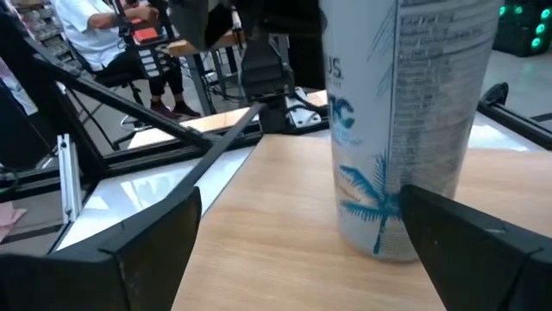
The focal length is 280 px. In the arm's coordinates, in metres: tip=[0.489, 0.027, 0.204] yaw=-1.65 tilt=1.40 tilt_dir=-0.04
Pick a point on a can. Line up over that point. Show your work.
Can: pixel (407, 47)
Going straight down, the gripper lands at: (319, 289)
Error right in the picture ≈ 0.039 m
Error up in the picture ≈ 0.001 m
Picture right, in the arm's axes = (cos(yaw), sin(yaw)) = (cos(-1.65), sin(-1.65)) = (-0.079, -0.997)
Picture up, in the arm's axes = (-sin(yaw), cos(yaw)) = (0.997, -0.079)
Move = error right · picture right + error up · picture up = 0.039 · (-0.079, -0.997) + 0.001 · (0.997, -0.079) = (-0.002, -0.039) m
Target = tip + move = (0.489, 0.027) + (-0.002, -0.039) = (0.487, -0.012) m
Distance to move = √((-0.002)² + (-0.039)²) = 0.039 m
Lined up already (within 0.02 m)? 0.039 ≥ 0.02, so no
